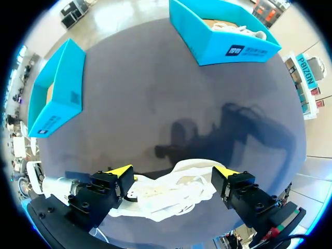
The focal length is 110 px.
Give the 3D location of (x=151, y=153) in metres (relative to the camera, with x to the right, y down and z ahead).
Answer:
(-0.055, 0.065, 0.270)

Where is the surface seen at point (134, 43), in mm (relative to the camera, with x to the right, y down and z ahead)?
(-141, -307, 292)

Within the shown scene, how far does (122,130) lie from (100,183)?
9.00 inches

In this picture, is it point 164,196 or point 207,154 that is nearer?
point 164,196

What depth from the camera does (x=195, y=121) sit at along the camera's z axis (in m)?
0.28

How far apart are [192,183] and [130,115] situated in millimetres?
221

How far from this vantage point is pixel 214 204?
261mm

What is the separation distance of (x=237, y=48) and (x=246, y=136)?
0.26 metres

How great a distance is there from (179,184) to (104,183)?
14.6 cm

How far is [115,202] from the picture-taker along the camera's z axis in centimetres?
6.1

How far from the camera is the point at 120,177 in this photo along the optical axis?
0.08 metres

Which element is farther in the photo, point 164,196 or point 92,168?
point 92,168

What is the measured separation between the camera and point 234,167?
269mm

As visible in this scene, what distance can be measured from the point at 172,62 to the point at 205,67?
0.329 feet

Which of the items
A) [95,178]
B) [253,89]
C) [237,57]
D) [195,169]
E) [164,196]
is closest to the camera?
[95,178]

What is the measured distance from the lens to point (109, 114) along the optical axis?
0.27m

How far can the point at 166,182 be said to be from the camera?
0.18 metres

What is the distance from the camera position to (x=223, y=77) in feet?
0.94

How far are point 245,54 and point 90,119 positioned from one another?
546 mm

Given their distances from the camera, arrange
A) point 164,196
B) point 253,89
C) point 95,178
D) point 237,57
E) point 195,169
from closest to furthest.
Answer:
point 95,178
point 164,196
point 195,169
point 237,57
point 253,89

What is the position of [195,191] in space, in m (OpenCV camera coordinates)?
(0.040, 0.118, 0.174)

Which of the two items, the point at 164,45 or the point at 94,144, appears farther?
the point at 164,45

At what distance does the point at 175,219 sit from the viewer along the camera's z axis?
25.6cm
